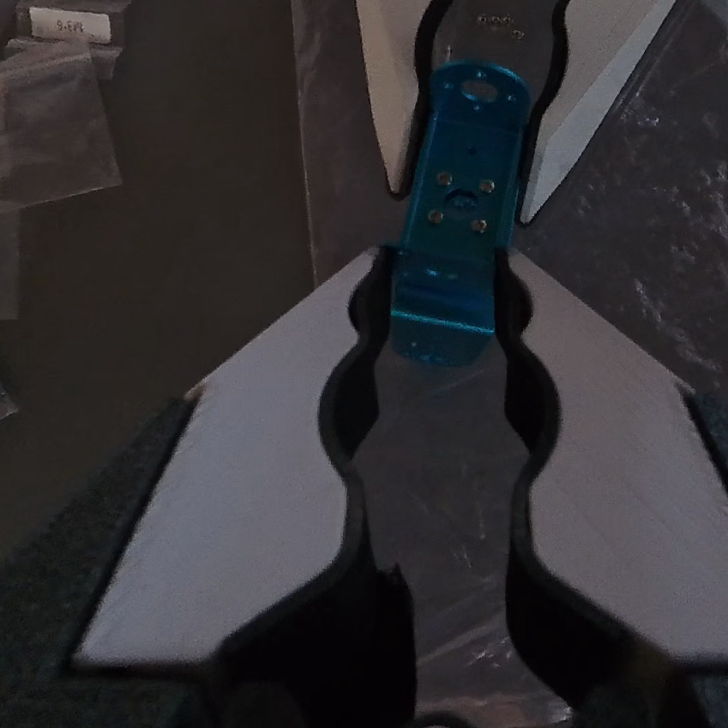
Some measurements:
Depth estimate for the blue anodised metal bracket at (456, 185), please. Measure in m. 0.155 m
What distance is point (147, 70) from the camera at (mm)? 255 mm
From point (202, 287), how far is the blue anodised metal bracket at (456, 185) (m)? 0.113 m
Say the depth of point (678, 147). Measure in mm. 221 mm
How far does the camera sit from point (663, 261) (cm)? 21.6 cm
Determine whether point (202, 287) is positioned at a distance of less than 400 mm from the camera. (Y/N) Y
